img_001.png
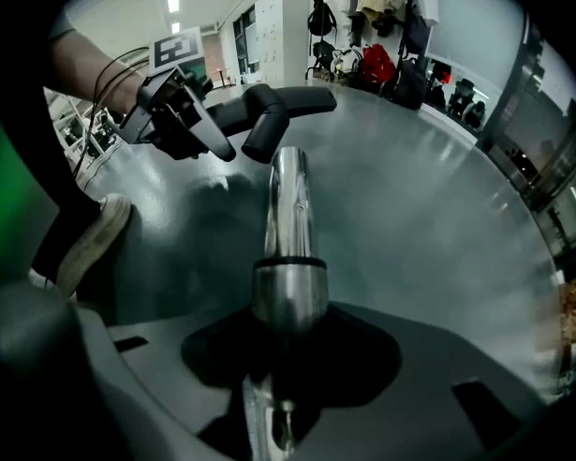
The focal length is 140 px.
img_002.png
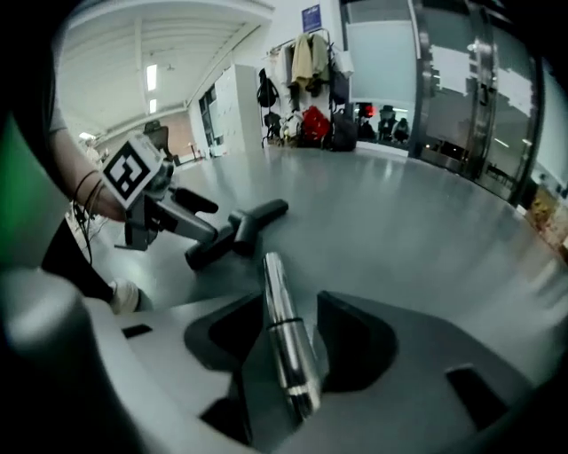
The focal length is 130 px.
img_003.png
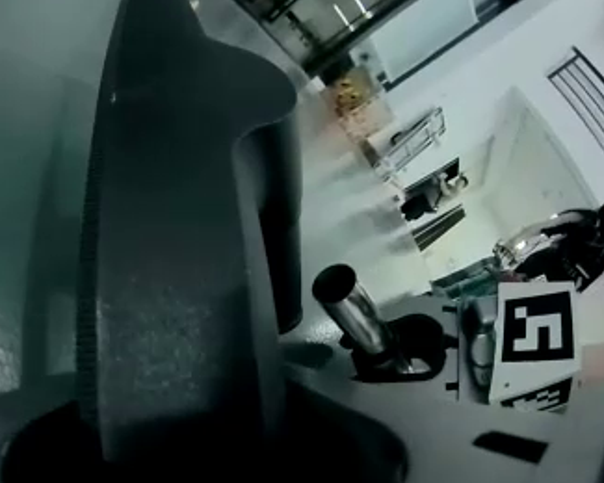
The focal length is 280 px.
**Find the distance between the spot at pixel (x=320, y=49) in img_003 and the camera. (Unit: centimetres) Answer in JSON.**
{"result_cm": 229.9}

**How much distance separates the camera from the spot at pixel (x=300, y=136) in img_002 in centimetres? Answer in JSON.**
{"result_cm": 146.3}

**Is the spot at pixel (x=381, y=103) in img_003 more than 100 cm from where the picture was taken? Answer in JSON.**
{"result": true}

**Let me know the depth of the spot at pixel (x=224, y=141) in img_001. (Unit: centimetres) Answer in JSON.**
{"result_cm": 15.1}

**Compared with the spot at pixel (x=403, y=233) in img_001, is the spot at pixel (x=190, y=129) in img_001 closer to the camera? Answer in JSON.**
{"result": true}

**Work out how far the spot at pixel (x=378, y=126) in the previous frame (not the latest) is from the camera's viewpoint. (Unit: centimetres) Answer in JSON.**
{"result_cm": 135.2}

